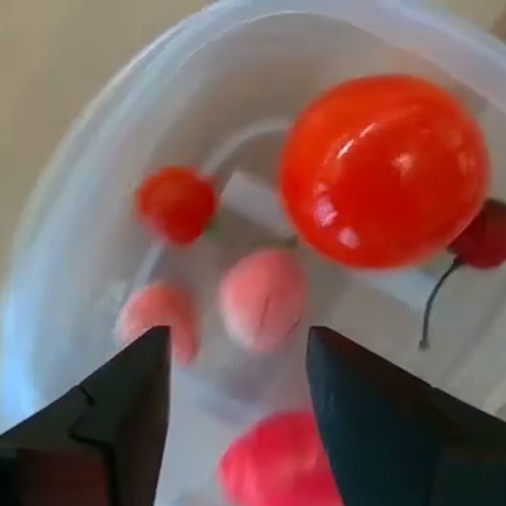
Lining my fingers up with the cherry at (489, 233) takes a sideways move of 7.6cm to the right.
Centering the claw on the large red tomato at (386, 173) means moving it 3.4cm to the right and 3.8cm up.
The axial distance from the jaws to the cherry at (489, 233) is 4.1cm.
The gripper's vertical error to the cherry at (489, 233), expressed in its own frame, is 1.6cm up.
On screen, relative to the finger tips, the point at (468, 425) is lower.
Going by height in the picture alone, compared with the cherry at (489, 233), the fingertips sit lower.
